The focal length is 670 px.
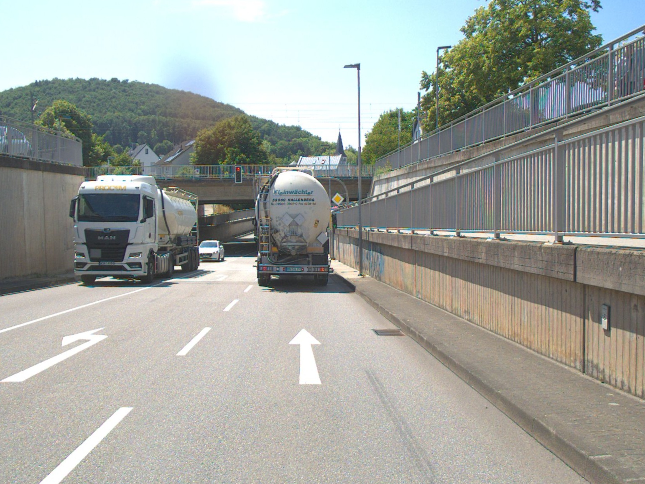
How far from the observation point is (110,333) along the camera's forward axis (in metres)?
11.3

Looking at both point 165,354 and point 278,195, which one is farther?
point 278,195

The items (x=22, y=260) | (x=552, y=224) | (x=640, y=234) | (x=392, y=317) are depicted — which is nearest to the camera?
(x=640, y=234)

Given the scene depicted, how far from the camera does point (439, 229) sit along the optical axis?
14646 millimetres

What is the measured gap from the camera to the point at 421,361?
8776mm

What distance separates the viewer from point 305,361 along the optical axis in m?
8.80

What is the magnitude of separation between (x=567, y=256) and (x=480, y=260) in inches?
132

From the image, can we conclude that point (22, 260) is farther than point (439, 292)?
Yes

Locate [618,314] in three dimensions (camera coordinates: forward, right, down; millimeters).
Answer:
(6397, 2793, 649)

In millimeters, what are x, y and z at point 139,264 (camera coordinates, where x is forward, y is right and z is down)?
(24086, -6536, 749)

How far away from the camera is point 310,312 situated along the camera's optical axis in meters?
14.8

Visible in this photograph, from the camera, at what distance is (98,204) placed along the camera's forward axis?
83.4 feet

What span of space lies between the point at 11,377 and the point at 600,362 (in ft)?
21.1

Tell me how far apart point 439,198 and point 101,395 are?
31.0 feet

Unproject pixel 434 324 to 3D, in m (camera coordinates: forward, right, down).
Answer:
(11.47, 1.91, 1.33)

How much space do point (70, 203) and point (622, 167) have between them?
2646 centimetres

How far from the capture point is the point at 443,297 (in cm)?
1388

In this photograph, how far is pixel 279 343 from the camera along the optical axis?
407 inches

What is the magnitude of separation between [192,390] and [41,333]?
17.1 ft

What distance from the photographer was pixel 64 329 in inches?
463

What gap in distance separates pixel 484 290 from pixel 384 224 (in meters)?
12.5

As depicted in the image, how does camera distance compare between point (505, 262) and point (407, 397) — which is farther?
point (505, 262)

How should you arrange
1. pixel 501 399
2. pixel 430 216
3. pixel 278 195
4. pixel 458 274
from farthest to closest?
pixel 278 195 > pixel 430 216 > pixel 458 274 > pixel 501 399
